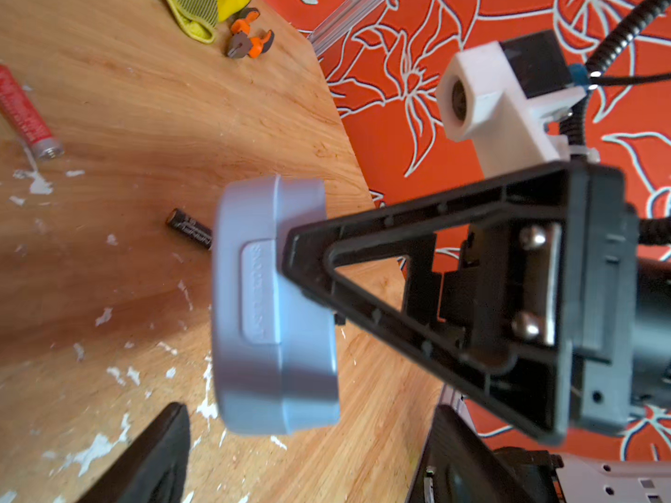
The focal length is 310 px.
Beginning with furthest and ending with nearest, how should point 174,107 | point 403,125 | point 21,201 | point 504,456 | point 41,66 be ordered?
point 403,125
point 504,456
point 174,107
point 41,66
point 21,201

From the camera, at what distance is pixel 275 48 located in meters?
0.505

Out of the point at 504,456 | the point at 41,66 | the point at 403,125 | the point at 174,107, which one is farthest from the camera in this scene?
the point at 403,125

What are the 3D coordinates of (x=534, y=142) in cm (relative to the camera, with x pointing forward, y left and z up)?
(13.9, -8.5, 4.4)

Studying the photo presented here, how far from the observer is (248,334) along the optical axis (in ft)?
0.337

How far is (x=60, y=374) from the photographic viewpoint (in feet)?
0.475

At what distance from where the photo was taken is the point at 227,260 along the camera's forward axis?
0.105 metres

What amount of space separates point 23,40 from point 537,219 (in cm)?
28.8

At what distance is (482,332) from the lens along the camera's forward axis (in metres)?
0.102

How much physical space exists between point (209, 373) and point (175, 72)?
0.255 meters

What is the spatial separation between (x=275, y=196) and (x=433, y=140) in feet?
2.038

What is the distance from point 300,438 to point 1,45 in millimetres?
316

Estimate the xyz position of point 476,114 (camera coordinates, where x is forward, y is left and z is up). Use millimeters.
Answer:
(150, -66, 61)

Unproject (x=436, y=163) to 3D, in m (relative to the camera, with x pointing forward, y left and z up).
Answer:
(0.661, -0.207, 0.171)

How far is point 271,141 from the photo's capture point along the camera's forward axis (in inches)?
15.36

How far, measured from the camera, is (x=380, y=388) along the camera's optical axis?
0.400 m

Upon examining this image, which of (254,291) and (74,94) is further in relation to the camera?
(74,94)

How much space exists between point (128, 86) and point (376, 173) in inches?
21.37

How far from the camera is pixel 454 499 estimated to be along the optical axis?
86mm

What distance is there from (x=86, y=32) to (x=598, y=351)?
33.7 cm

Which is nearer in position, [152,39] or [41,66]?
[41,66]

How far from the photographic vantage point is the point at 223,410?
10.9 cm

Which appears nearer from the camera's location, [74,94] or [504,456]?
[74,94]
